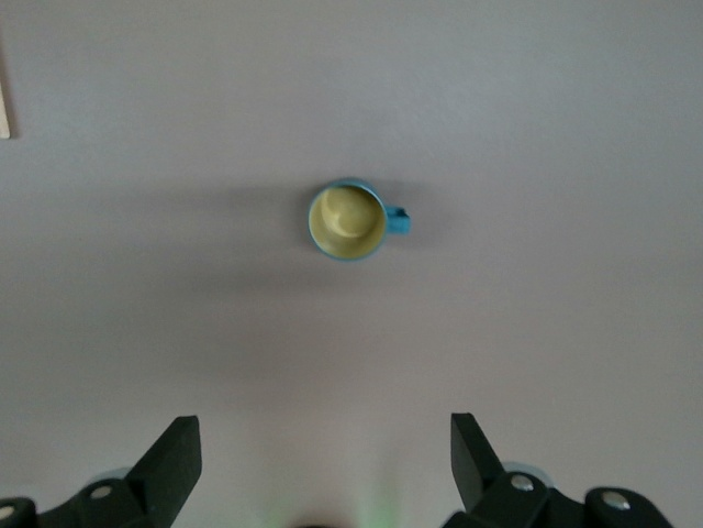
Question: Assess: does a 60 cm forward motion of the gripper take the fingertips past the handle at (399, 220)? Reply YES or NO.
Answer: YES

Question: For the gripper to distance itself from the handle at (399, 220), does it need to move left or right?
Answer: left

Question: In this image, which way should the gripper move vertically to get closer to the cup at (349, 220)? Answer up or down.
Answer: up

